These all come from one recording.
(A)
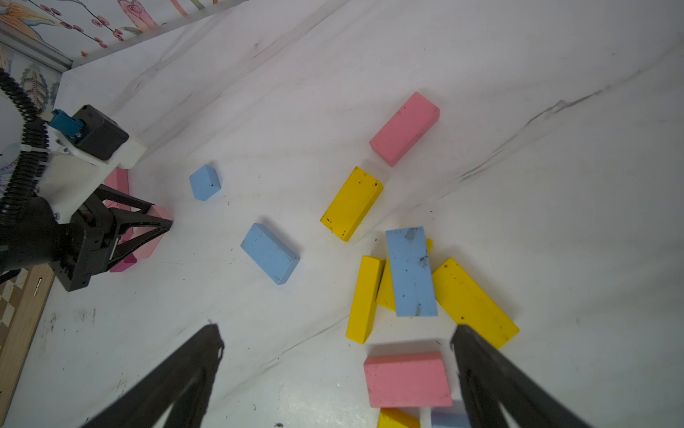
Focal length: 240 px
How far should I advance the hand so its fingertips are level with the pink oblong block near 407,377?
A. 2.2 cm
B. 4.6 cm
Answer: B.
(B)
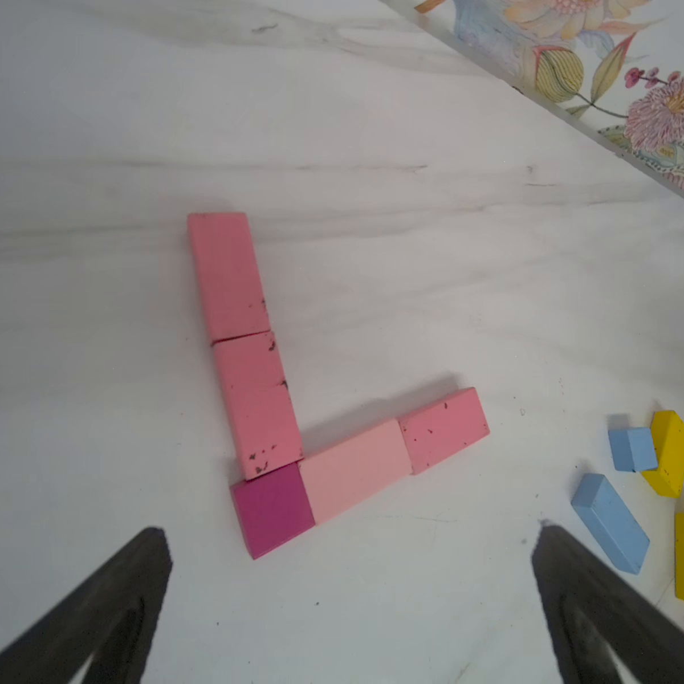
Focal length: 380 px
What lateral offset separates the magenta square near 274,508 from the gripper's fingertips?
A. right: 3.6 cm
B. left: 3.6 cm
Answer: B.
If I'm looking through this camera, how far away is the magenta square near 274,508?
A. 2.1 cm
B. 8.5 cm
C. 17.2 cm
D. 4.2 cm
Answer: C.
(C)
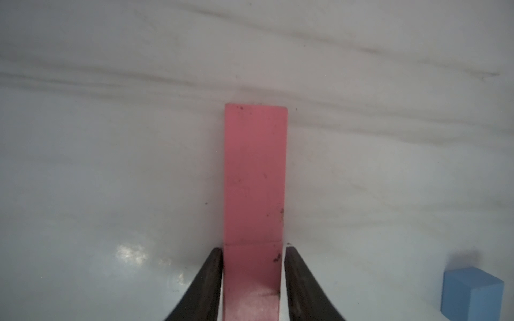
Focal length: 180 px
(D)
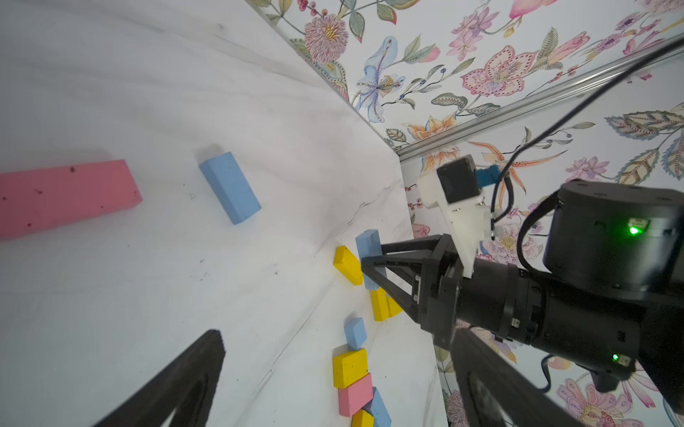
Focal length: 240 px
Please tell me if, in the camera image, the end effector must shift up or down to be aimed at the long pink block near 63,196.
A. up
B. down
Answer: A.
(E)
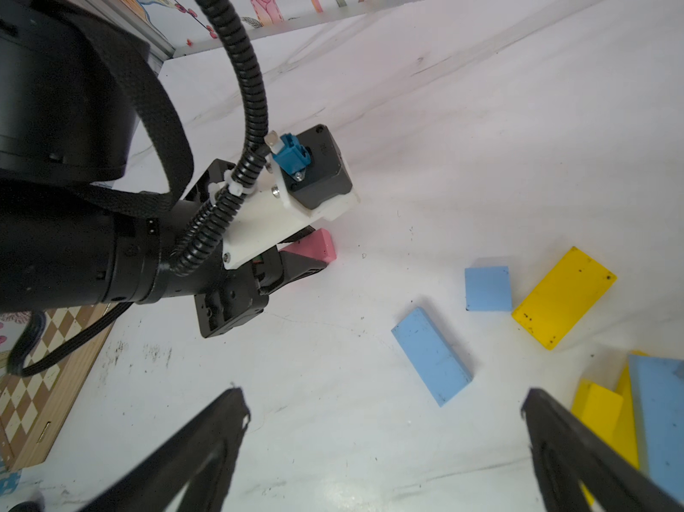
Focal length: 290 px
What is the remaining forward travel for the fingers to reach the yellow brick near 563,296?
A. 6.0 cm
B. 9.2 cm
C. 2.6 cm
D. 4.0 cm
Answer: B.
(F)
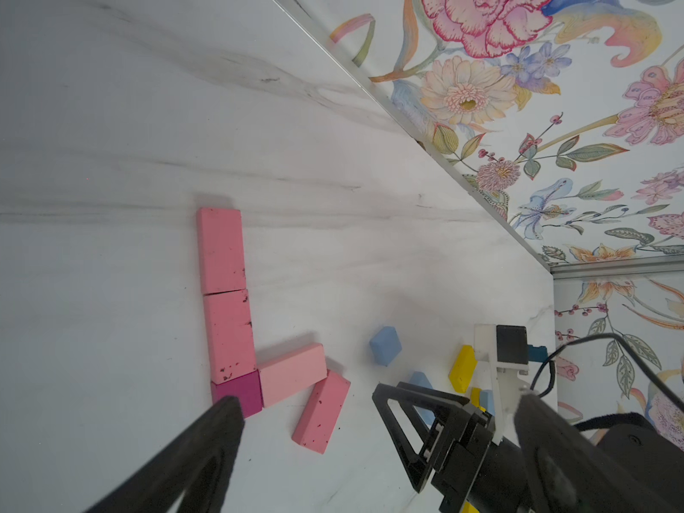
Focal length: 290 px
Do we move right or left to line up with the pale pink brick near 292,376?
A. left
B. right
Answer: A.
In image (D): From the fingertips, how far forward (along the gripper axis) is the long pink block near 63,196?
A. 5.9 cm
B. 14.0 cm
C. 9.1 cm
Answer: A.
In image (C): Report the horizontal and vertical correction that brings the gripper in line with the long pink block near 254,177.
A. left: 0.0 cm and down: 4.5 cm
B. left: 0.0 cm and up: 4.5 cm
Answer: B.
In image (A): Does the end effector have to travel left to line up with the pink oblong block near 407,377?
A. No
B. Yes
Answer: A.
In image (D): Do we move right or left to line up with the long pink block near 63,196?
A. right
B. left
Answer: B.
